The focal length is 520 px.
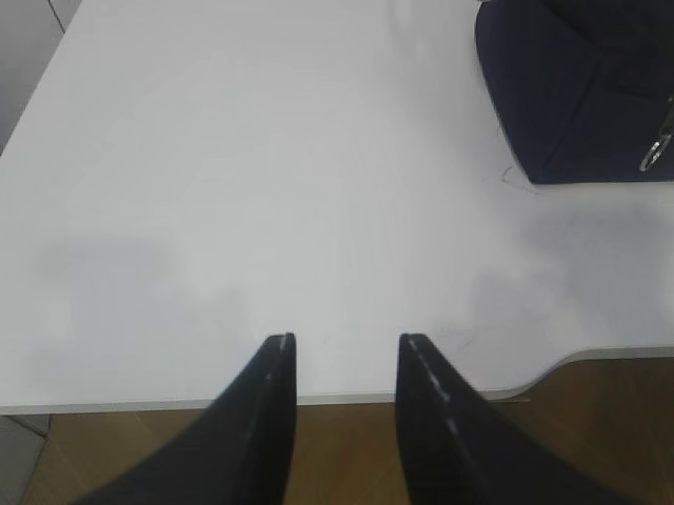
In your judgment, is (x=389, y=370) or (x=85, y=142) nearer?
(x=389, y=370)

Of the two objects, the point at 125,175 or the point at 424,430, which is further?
the point at 125,175

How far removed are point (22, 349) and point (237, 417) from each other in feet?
1.052

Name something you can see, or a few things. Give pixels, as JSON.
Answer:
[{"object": "lunch bag", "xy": [590, 95]}]

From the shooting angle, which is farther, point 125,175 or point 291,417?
point 125,175

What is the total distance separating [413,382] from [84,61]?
0.531m

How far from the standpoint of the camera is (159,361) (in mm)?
332

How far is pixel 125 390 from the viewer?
32.1 cm

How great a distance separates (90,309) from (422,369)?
12.48 inches

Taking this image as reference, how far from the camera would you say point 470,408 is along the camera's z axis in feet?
0.277

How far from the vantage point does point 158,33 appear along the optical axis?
54.3cm

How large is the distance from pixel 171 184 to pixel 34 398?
0.181 meters

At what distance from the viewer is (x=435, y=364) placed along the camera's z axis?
100 millimetres

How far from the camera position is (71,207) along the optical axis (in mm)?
408

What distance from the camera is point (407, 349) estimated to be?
109mm

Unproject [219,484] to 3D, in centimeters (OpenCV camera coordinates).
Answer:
(-1.4, 3.1, 6.4)

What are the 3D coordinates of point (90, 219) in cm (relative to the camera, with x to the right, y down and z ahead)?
(-19.0, -1.2, 40.1)

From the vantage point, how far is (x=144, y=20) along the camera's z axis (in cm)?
55.7
